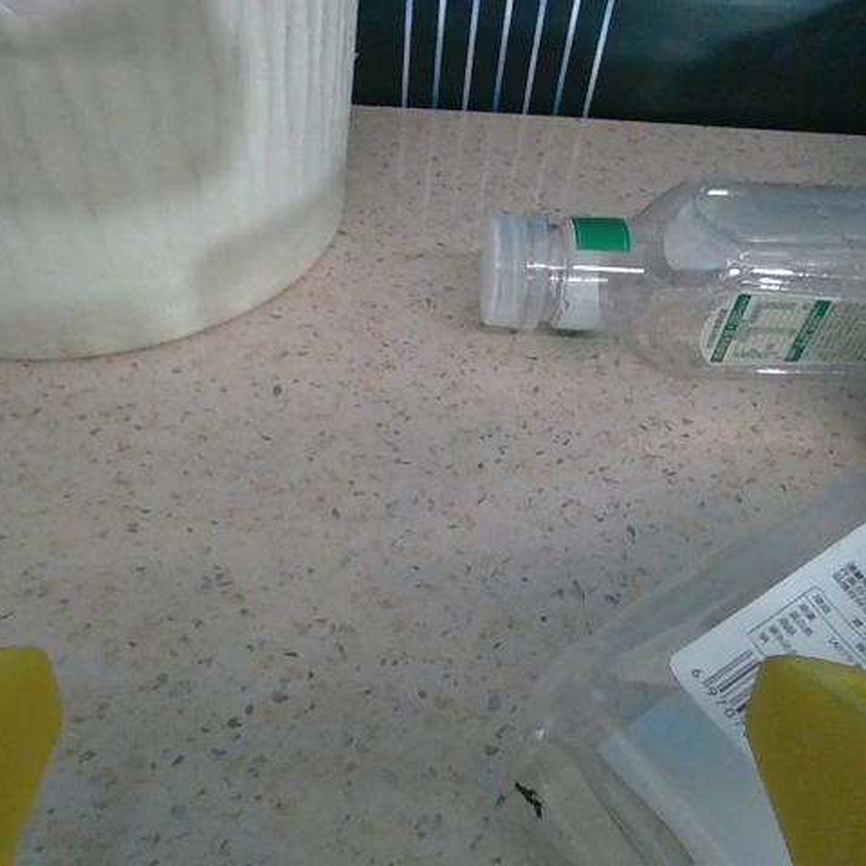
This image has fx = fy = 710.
Towing the green-label bottle at [735, 280] and the flattened white-label bottle at [854, 599] away from the lens together, is the flattened white-label bottle at [854, 599] the trailing one? -> yes
If you ran np.fliplr on the photo, which side would the green-label bottle at [735, 280] appear on, left or right? -> left
If a scanner read this picture from top to bottom, which of the green-label bottle at [735, 280] or the flattened white-label bottle at [854, 599] would get scanned last? -> the flattened white-label bottle
